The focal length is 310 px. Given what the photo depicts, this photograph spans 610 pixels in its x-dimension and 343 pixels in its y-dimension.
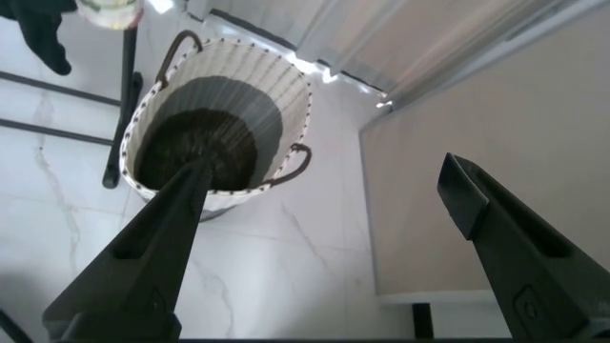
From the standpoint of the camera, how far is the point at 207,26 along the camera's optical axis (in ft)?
4.275

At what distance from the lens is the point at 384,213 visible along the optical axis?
52.14 inches

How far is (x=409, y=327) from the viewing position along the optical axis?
50.94 inches

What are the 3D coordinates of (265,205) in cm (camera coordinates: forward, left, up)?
(115.2, 13.9, -12.3)

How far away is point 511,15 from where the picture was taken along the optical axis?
1.263 metres

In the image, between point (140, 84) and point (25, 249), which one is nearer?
point (25, 249)

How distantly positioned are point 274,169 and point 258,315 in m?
0.531

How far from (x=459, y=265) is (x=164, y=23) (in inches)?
55.65

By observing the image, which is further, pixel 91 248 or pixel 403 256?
pixel 403 256

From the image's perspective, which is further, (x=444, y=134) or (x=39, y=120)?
(x=444, y=134)

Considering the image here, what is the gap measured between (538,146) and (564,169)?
9.8 centimetres

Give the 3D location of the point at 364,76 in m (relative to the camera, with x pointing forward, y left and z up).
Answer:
(1.670, -0.337, 0.520)

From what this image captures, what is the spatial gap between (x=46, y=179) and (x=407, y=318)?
1.385 meters

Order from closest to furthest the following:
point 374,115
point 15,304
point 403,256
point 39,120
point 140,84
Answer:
1. point 15,304
2. point 39,120
3. point 140,84
4. point 403,256
5. point 374,115

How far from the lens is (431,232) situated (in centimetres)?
114.2

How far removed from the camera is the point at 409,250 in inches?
47.13

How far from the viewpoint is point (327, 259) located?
1.206 metres

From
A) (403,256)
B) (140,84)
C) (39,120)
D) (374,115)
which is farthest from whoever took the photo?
(374,115)

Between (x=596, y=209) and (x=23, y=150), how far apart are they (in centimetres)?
154.3

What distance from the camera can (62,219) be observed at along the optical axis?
828mm

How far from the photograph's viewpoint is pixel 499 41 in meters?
1.297

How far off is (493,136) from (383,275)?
0.670 m

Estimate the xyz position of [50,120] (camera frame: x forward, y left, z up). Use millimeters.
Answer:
(892, 738, 152)
